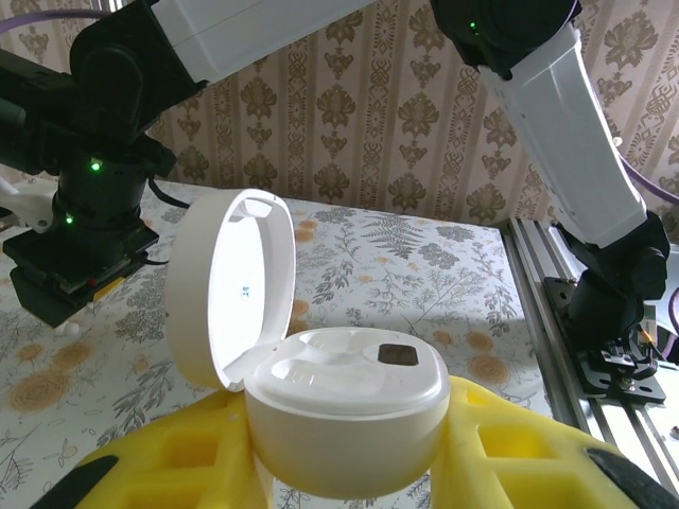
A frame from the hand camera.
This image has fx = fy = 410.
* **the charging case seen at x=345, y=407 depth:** 6.7 cm
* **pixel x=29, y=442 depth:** 30.2 cm
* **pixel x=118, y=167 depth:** 28.0 cm
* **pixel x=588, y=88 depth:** 30.3 cm
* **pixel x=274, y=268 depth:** 13.6 cm
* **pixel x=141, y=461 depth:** 6.1 cm
